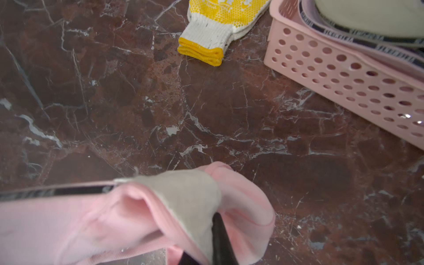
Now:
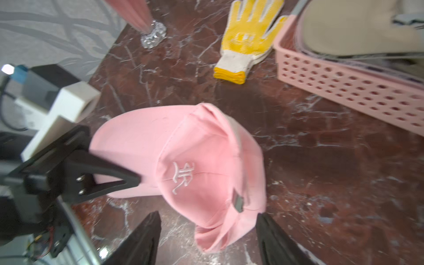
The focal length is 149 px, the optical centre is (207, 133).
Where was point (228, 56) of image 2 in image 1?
[199, 24]
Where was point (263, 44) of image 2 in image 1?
[246, 13]
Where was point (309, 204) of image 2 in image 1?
[298, 227]
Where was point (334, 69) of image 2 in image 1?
[350, 59]
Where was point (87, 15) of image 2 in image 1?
out of view
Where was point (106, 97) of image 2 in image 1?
[2, 69]
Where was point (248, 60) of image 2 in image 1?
[226, 33]
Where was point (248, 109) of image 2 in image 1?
[225, 102]
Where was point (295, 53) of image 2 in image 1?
[302, 28]
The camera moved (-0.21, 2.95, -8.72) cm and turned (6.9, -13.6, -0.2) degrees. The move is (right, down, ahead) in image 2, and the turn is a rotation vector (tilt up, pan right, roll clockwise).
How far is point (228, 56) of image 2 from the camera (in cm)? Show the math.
Match in image 1: (199, 24)
Lens distortion: small, but non-square pixels can throw off triangulation
Depth: about 34.4 cm
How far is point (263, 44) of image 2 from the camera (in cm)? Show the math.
Match in image 1: (246, 13)
Lens distortion: small, but non-square pixels can throw off triangulation
Depth: about 32.4 cm
